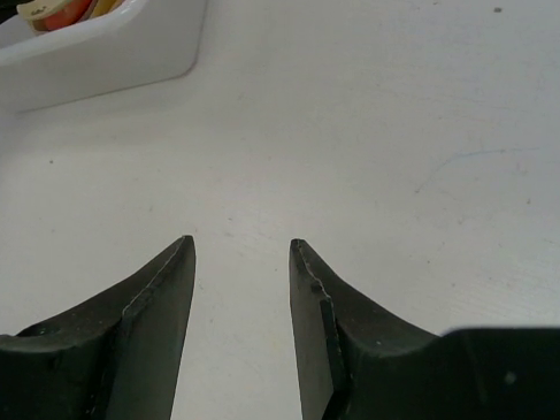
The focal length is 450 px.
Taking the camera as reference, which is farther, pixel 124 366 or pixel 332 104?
pixel 332 104

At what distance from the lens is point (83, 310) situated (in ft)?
0.279

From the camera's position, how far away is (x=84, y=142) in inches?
22.03

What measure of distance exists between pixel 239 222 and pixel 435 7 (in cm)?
27.2

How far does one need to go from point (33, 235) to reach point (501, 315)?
1.650 ft

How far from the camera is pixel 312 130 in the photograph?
42.4 cm

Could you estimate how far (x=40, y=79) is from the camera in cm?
52.5

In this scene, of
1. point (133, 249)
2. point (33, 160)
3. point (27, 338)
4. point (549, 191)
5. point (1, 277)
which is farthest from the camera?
point (33, 160)

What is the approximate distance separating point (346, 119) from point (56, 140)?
1.306ft

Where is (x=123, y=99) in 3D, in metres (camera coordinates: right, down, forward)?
(-0.199, -0.140, 0.558)

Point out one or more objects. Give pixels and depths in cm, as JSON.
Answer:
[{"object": "plastic bin", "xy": [112, 46], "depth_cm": 45.1}]

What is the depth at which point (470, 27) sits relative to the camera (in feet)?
1.305

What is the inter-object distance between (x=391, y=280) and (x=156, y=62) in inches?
13.55

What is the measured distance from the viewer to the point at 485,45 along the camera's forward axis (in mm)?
385

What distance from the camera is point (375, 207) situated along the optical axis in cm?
37.1

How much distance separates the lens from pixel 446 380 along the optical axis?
0.034 metres

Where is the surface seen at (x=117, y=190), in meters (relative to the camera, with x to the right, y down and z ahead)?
(-0.184, -0.022, 0.502)

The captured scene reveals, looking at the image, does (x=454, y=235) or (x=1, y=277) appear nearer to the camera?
(x=454, y=235)
